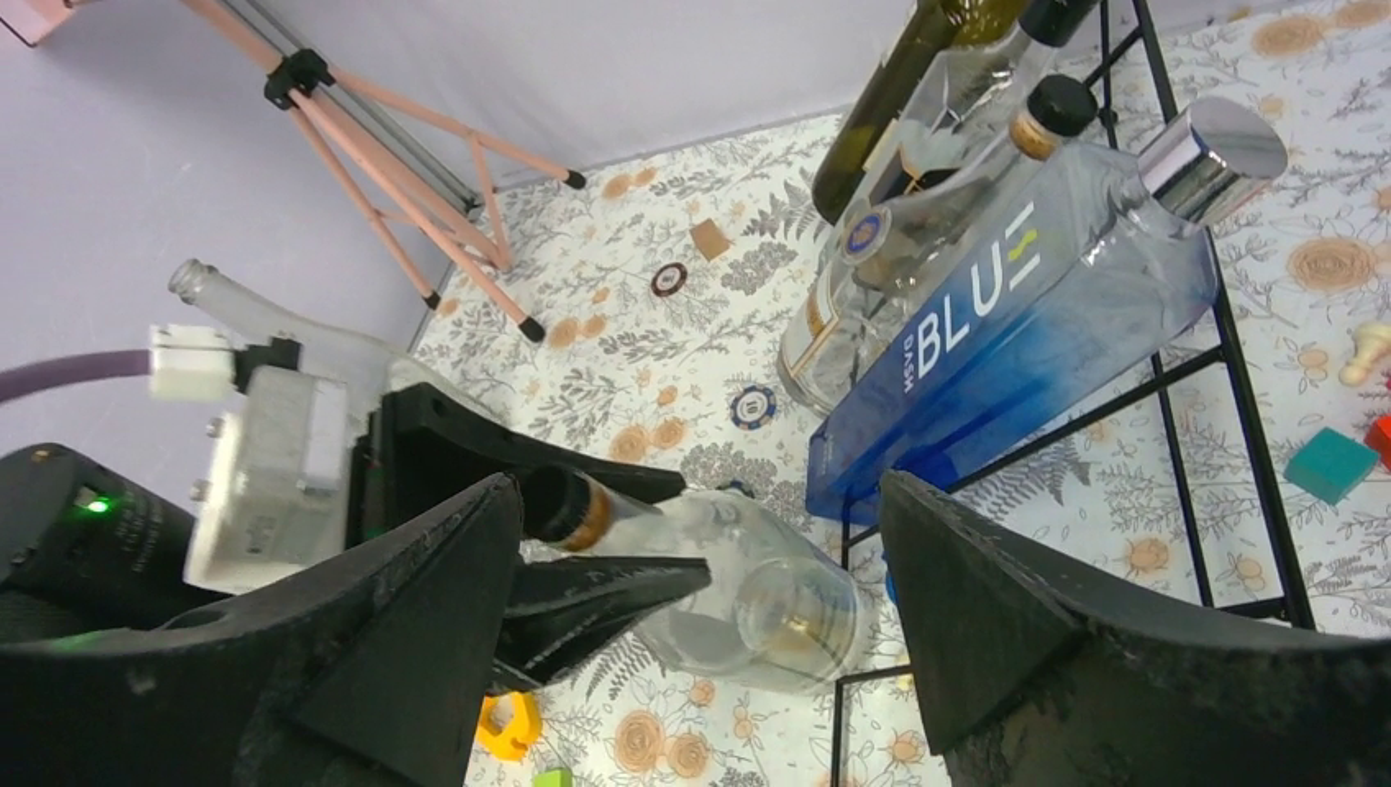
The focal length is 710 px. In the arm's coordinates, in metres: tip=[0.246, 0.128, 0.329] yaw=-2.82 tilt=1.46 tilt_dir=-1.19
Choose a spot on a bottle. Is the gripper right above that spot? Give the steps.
Bottle: pixel (1085, 282)
Going straight down, the gripper lands at: (991, 711)
Gap right in the picture ≈ 0.092 m
Gap up in the picture ≈ 0.097 m
Picture right, in the arm's axes = (cos(yaw), sin(yaw)) = (cos(-2.82), sin(-2.82)) = (-0.949, -0.316)
Picture up, in the arm's axes = (-sin(yaw), cos(yaw)) = (0.316, -0.949)
Move = gap right × picture right + gap up × picture up = 0.092 × (-0.949, -0.316) + 0.097 × (0.316, -0.949) = (-0.057, -0.121) m
New position = tip + move = (0.246, 0.128) + (-0.057, -0.121) = (0.189, 0.007) m
Length of the move = √((-0.057)² + (-0.121)²) = 0.134 m
Lined up (within 0.02 m)? 0.134 ≥ 0.02, so no
